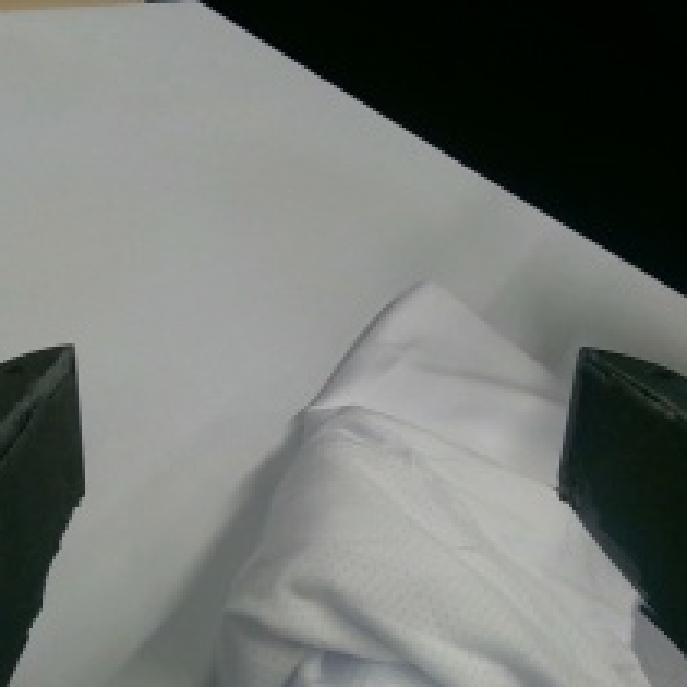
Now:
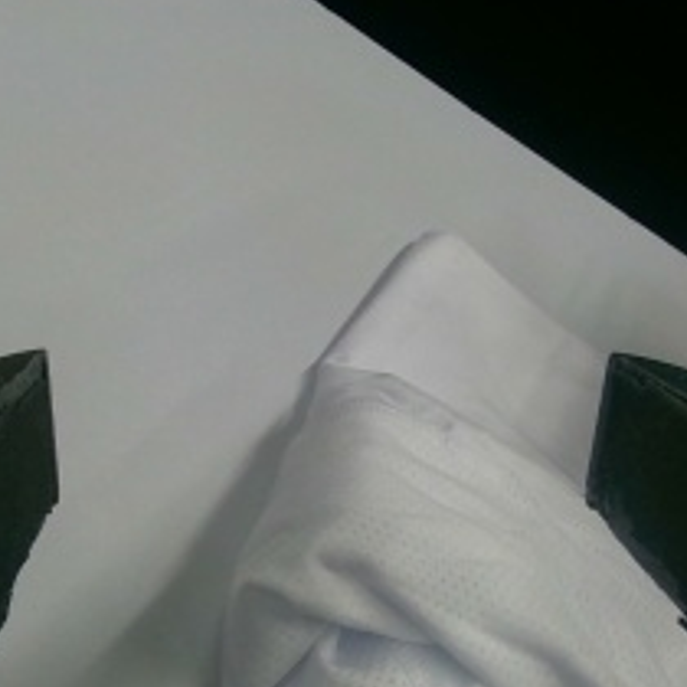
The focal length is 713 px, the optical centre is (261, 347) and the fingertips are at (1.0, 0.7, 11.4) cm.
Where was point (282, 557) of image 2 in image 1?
[258, 588]
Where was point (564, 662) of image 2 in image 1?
[528, 666]
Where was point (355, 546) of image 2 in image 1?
[321, 574]
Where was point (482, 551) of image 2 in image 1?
[442, 568]
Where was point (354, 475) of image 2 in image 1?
[327, 509]
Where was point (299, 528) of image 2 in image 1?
[272, 560]
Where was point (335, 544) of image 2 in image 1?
[303, 573]
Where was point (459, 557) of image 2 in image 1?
[419, 576]
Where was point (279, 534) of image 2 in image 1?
[258, 566]
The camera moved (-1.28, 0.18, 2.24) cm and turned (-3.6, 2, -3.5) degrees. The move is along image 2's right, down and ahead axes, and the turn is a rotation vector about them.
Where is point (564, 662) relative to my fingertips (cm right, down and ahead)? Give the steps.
In image 1: (528, 666)
Lens distortion: small
With the camera's turn undone = (528, 666) rotated by (3.6, -2, 3.5) degrees = (476, 625)
Shift in x = 476 - 564 = -88 px
Pixels from centre = 476 - 261 = 215 px
Depth = (focal length * move right - pixels from centre * move ahead) / shift = (713 * (-1.28) - 215 * 2.24) / (-88) = (-912.64 - 481.6) / (-88) = -1394.24 / (-88) = 15.8 cm
Right of the camera = (x - centre x) * depth / focal length = (564 - 261) * 15.8 / 713 = 6.7 cm
Down from the camera = (y - centre y) * depth / focal length = (662 - 347) * 15.8 / 713 = 7.0 cm
From the fingertips = (right, down, depth) - fingertips = (6.7, 7.0, 15.8) - (1.0, 0.7, 11.4) = (5.7, 6.3, 4.4) cm
Between the fingers? no
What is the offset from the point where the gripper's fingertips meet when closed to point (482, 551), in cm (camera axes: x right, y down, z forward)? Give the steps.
In image 1: (442, 568)
Lens distortion: small
With the camera's turn undone = (442, 568) rotated by (3.6, -2, 3.5) degrees = (401, 528)
Shift in x = 401 - 482 = -81 px
Pixels from centre = 401 - 261 = 140 px
Depth = (focal length * move right - pixels from centre * move ahead) / shift = (713 * (-1.28) - 140 * 2.24) / (-81) = (-912.64 - 313.6) / (-81) = -1226.24 / (-81) = 15.1 cm
Right of the camera = (x - centre x) * depth / focal length = (482 - 261) * 15.1 / 713 = 4.7 cm
Down from the camera = (y - centre y) * depth / focal length = (551 - 347) * 15.1 / 713 = 4.3 cm
From the fingertips = (right, down, depth) - fingertips = (4.7, 4.3, 15.1) - (1.0, 0.7, 11.4) = (3.7, 3.6, 3.7) cm
Between the fingers? no
